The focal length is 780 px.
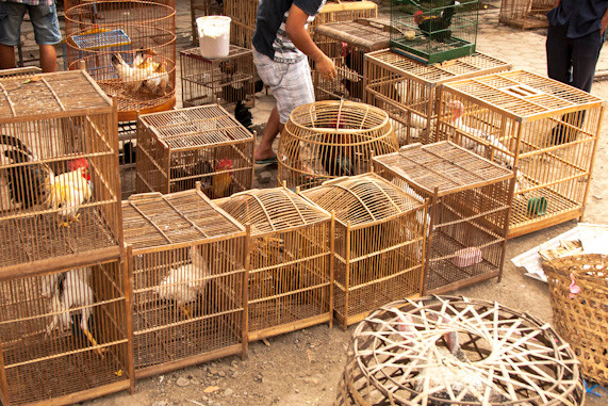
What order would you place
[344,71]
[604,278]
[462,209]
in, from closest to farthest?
1. [604,278]
2. [462,209]
3. [344,71]

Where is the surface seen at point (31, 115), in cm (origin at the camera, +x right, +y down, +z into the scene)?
(-117, -38, 337)

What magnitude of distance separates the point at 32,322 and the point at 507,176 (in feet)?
9.64

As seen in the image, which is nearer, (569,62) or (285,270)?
(285,270)

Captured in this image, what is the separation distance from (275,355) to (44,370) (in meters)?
1.23

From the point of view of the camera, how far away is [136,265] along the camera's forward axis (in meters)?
4.09

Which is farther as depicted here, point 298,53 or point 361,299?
point 298,53

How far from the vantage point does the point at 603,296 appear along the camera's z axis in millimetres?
4009

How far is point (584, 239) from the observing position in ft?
17.5

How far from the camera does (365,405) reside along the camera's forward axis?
2.87 metres

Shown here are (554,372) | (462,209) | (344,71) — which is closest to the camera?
(554,372)

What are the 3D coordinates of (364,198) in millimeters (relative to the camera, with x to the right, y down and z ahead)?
(356, -25, 4580)

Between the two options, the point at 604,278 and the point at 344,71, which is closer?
the point at 604,278

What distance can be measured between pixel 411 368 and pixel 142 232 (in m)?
1.68

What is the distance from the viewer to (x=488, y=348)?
448 cm

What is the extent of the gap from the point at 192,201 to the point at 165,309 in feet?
2.06

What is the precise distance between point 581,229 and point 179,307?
2.96 m

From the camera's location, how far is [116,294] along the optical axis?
12.9ft

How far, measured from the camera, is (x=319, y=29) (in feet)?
24.1

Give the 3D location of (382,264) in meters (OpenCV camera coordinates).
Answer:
(0.47, 0.37, 4.67)

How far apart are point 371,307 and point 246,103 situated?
325 centimetres

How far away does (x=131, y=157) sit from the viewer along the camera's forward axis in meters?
6.25

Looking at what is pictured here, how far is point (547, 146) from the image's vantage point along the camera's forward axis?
566 cm
